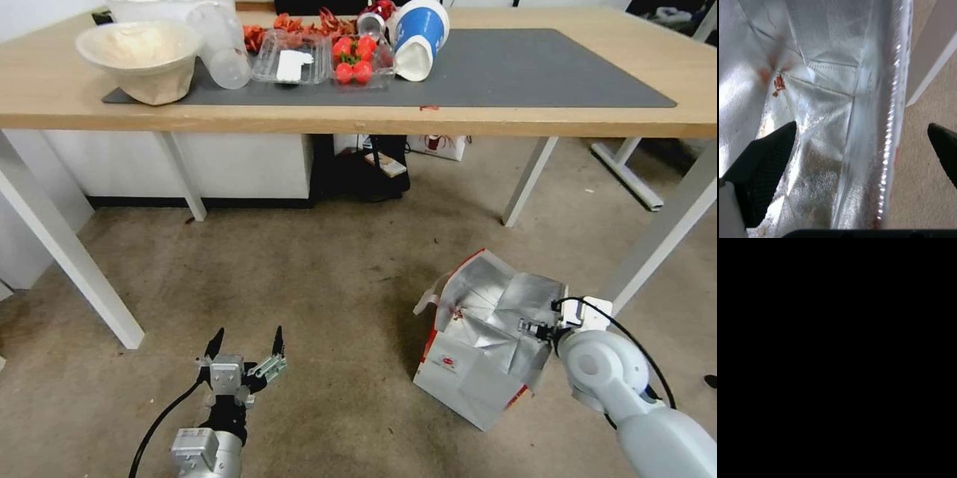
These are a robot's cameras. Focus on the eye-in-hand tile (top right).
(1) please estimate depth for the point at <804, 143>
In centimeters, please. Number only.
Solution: 31.7
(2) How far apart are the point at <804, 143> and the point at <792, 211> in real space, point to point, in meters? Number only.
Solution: 0.094
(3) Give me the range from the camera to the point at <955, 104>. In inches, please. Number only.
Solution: 12.9
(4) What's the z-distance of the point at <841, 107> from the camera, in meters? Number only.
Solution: 0.336
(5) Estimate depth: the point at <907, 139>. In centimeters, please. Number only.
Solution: 31.6
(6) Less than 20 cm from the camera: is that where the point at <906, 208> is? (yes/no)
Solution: No.
